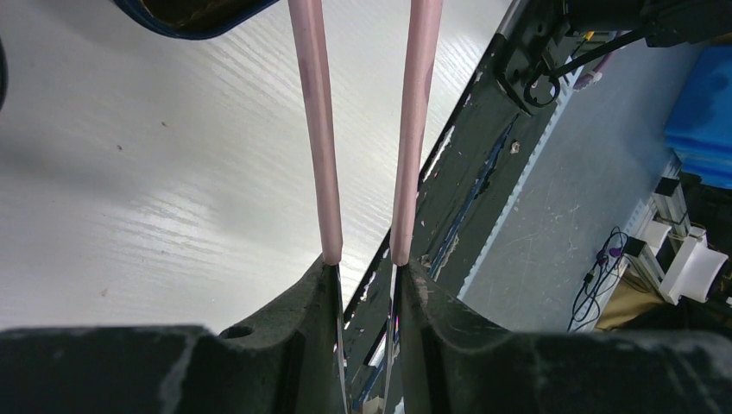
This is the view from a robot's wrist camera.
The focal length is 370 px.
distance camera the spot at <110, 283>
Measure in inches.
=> Approx. 6.9in.
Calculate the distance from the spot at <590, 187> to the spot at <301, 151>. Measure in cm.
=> Approx. 39.5cm.
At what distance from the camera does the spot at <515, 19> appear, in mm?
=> Approx. 278mm.
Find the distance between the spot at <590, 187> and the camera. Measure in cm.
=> Approx. 45.7cm.
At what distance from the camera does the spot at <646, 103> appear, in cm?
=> Approx. 47.6cm.
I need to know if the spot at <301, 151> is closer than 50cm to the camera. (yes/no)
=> Yes.
